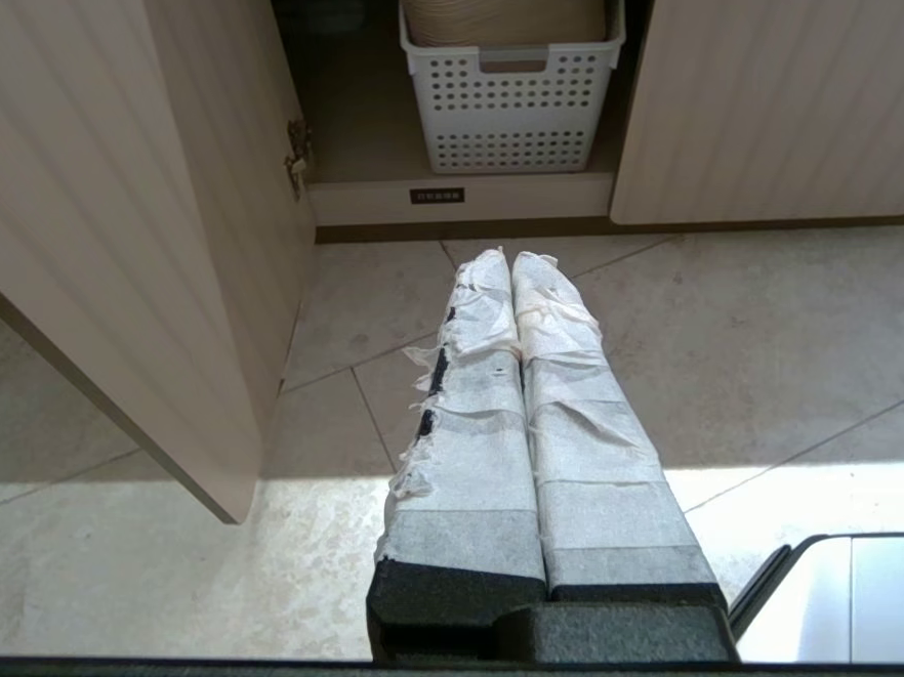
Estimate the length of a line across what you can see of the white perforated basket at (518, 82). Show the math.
Physical size ≈ 23.8 cm
Edge pixels: (418, 103), (617, 62)
Size in pixels = √((617 - 418)² + (103 - 62)²) = 203 px
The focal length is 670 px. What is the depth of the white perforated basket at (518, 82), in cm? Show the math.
Depth = focal length × physical size / size in pixels = 670 × 23.8 / 203 = 78.6 cm
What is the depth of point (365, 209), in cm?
89.2
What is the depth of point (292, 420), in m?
0.804
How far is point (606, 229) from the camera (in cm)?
94.0
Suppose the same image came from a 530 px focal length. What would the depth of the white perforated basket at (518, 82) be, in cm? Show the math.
Depth = focal length × physical size / size in pixels = 530 × 23.8 / 203 = 62.1 cm
